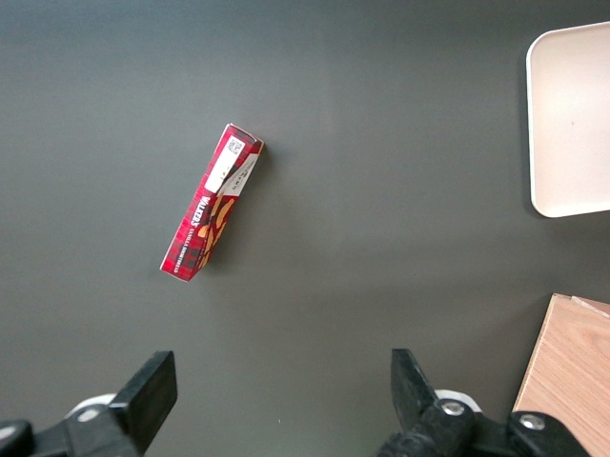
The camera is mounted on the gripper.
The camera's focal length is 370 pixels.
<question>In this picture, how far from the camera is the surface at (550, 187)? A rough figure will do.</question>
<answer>22 inches</answer>
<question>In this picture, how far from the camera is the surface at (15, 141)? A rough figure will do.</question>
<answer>22 inches</answer>
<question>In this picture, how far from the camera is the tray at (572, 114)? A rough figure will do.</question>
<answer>21 inches</answer>
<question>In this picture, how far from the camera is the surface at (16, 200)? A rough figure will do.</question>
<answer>22 inches</answer>
